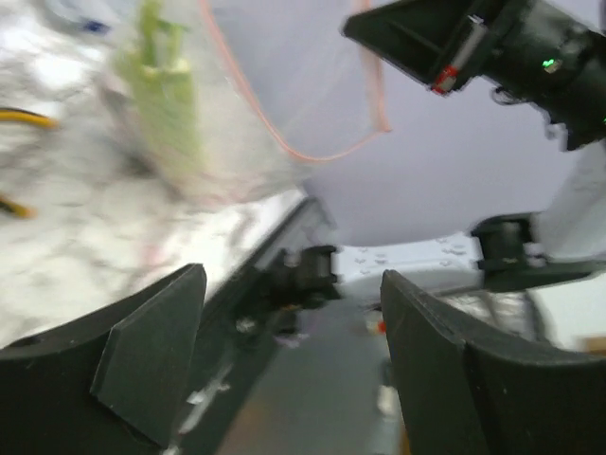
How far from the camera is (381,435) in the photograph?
33.43 inches

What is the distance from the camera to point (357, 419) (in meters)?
0.779

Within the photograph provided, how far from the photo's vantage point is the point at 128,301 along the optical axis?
0.102 m

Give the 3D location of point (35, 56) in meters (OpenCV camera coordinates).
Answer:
(-0.293, -0.191, 0.399)

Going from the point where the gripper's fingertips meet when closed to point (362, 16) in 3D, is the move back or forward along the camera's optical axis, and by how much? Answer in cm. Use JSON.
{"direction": "forward", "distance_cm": 12.5}

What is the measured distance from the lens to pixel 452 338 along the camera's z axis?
79mm

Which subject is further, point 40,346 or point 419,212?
point 419,212

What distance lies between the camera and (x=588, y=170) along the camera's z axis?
34.5 centimetres

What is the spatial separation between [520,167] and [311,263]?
1.462ft

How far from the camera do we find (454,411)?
0.075m

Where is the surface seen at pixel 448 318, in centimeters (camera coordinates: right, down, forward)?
(3.6, 2.2, 9.3)

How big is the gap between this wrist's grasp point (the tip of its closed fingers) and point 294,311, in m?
0.549

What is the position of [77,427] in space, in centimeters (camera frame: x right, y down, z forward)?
(-4.3, 3.7, 6.9)

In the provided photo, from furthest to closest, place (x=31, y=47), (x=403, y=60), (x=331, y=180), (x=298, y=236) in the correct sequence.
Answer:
(x=331, y=180) > (x=298, y=236) > (x=31, y=47) > (x=403, y=60)

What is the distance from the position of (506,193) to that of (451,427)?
74.6cm

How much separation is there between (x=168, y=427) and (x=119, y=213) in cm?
37.9

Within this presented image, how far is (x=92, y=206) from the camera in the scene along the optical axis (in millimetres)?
410

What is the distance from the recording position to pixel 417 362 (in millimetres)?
100

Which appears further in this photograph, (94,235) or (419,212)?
(419,212)

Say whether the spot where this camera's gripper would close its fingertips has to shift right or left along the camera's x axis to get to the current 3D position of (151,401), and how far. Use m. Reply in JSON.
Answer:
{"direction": "left", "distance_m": 0.035}

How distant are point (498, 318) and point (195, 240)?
0.693 m

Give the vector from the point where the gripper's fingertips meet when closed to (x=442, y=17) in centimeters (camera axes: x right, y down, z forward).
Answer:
(10.1, -16.7, 10.5)

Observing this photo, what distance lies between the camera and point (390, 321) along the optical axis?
5.11 inches

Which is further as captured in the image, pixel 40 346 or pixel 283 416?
pixel 283 416

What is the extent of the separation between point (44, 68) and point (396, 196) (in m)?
0.635

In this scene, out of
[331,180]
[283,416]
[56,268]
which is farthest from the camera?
[331,180]
